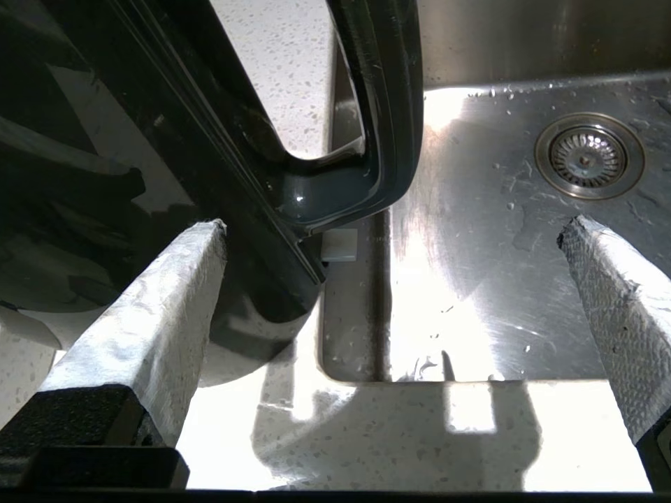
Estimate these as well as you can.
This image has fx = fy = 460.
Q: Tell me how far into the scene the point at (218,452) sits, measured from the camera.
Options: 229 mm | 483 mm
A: 229 mm
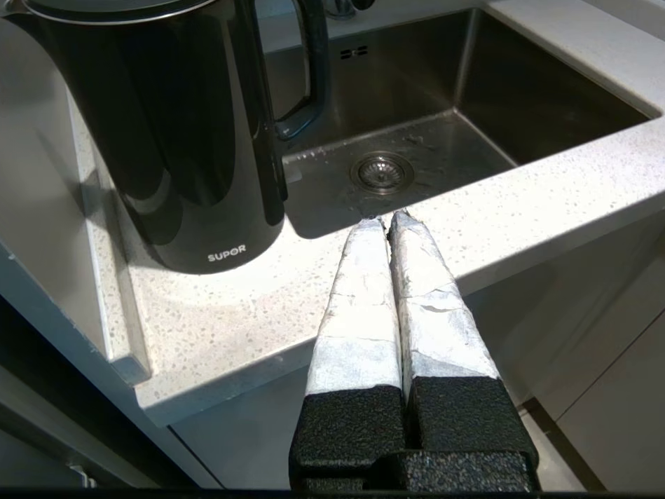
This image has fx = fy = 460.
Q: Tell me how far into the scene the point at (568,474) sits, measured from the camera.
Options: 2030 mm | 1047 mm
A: 1047 mm
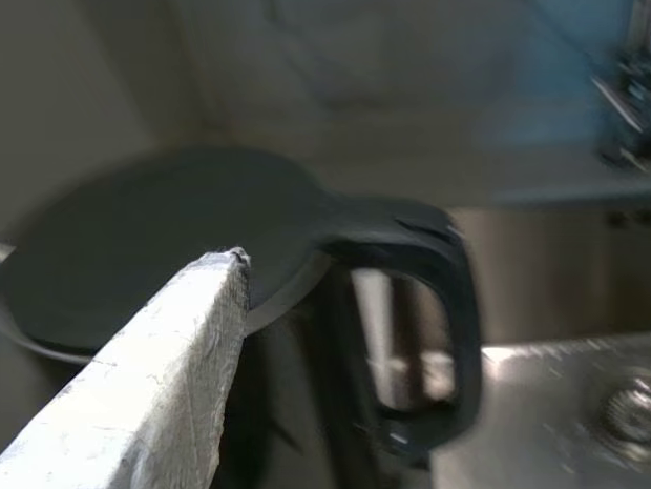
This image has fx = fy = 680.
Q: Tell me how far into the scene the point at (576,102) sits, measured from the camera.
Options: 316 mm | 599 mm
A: 599 mm
